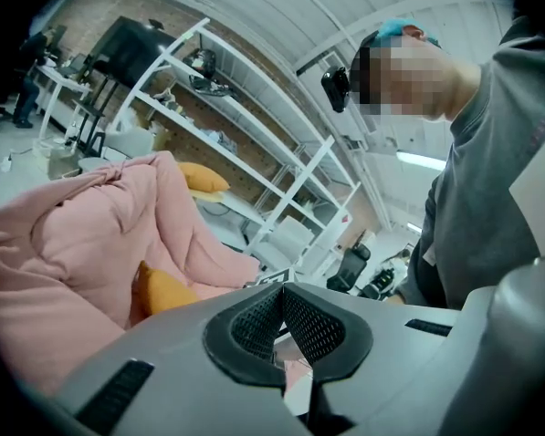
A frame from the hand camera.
For this image, determine the depth of the white shelving rack at [249, 147]. roughly 1.87 m
need distance pixel [328, 264] to pixel [188, 150] roughly 3.41 m
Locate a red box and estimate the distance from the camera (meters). not found
